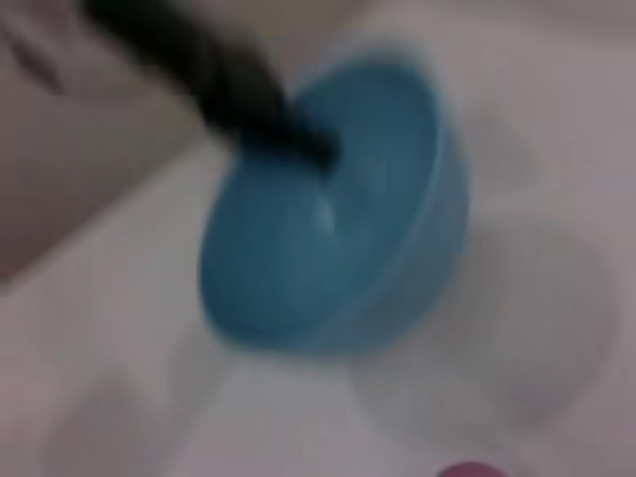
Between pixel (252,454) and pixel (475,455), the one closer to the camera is pixel (475,455).
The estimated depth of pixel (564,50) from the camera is 18.5 inches.
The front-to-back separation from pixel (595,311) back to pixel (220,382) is 3.5 inches.
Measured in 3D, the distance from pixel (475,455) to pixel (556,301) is 3.9 inches.
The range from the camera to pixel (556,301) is 13.6 inches.
